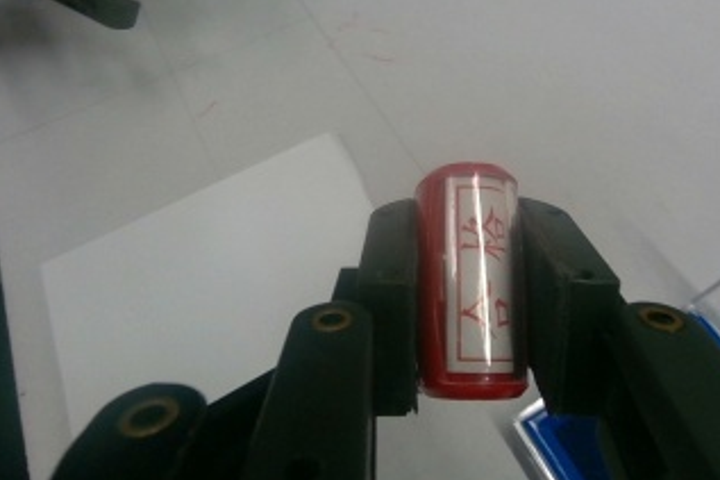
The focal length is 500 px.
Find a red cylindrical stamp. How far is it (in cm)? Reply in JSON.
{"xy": [471, 299], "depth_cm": 8.5}
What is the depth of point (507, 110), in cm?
26.7
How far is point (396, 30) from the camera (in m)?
0.30
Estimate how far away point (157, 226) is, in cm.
23.8
